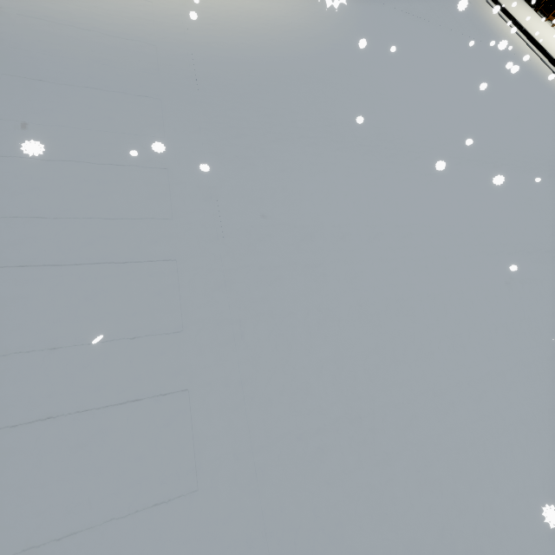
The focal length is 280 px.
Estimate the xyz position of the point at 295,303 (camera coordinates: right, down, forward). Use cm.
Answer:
(22, 32, 346)

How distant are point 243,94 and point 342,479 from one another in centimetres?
584

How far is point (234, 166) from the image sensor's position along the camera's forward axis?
4129 millimetres

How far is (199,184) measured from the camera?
12.4 feet

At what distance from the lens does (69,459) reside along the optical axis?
2203 millimetres

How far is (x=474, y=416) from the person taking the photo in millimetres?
3568

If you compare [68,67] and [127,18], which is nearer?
[68,67]

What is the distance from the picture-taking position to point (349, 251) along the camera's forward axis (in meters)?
4.11

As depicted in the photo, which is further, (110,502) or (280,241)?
(280,241)

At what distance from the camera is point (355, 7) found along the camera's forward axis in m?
8.68

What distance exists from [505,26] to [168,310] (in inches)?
868

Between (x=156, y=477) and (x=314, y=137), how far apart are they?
5.30 m

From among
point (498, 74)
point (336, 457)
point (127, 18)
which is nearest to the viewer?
point (336, 457)

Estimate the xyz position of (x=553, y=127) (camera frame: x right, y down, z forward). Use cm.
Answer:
(971, -526, 976)

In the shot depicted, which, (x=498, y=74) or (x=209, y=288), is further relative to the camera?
(x=498, y=74)

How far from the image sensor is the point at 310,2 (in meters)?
7.76

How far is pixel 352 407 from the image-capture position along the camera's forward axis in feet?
10.2

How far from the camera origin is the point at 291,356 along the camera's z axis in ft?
10.3

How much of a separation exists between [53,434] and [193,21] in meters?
7.09

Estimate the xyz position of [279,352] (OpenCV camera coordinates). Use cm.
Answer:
(2, 84, 312)

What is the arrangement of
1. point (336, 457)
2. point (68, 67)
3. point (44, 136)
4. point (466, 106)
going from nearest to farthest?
point (336, 457)
point (44, 136)
point (68, 67)
point (466, 106)

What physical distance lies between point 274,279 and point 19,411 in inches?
103

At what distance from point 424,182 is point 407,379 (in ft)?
13.2
